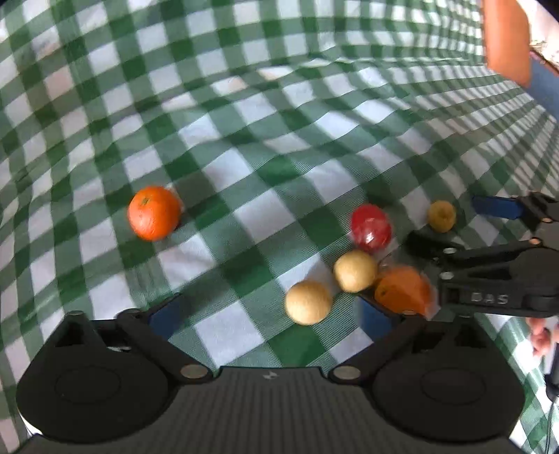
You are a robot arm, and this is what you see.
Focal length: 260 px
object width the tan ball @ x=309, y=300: 0.026 m
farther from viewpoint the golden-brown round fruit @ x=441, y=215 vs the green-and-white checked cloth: The green-and-white checked cloth
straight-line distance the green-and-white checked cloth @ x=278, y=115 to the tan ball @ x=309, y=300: 0.176 m
